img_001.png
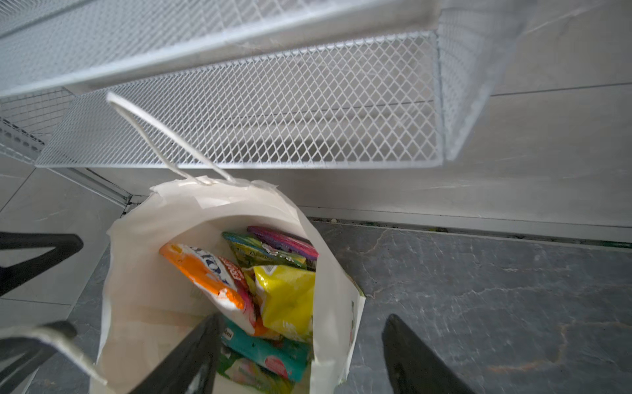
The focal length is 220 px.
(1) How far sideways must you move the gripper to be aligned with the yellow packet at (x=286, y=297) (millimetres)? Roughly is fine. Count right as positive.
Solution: -20
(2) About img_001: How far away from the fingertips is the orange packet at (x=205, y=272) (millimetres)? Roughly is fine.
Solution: 150
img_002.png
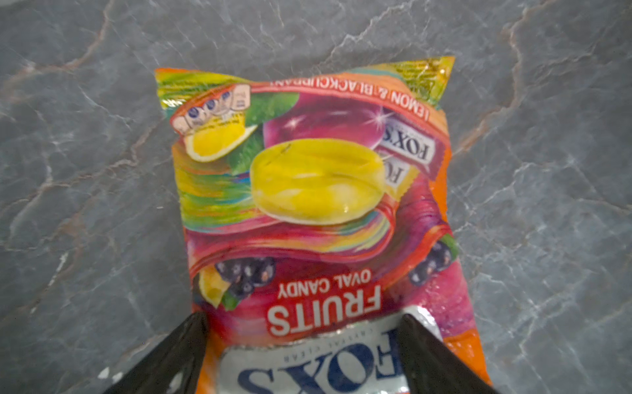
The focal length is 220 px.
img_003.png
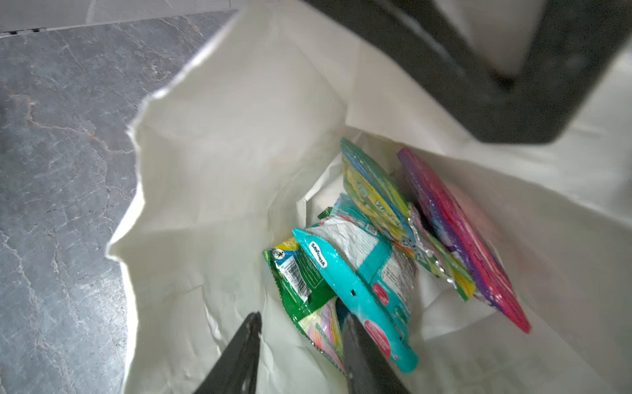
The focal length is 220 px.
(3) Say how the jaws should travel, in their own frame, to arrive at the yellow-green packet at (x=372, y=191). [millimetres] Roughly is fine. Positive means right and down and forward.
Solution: [+50, -18, +87]
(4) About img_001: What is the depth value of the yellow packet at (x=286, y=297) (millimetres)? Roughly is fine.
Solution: 227
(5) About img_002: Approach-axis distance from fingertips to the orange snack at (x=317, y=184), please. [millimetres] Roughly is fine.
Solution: 14
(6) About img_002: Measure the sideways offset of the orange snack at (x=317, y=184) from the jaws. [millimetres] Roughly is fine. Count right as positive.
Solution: +4
